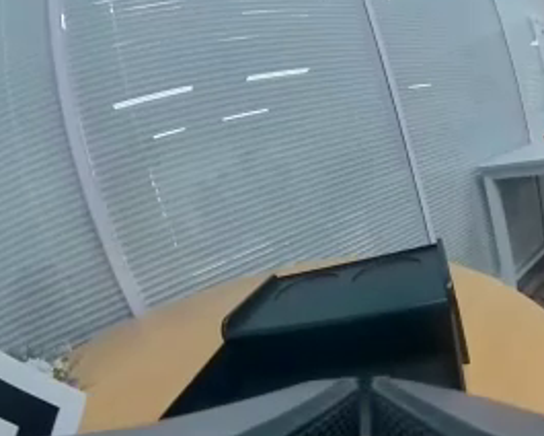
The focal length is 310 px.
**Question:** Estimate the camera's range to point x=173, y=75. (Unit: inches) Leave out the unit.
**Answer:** 35.2

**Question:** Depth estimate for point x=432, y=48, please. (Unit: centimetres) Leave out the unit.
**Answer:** 118.3

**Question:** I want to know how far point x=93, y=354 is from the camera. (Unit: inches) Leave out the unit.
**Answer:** 25.3

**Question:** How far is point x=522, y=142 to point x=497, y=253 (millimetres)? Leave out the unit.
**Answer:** 727

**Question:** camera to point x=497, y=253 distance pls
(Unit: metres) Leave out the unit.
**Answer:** 1.337

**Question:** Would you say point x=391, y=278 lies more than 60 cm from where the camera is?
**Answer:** no

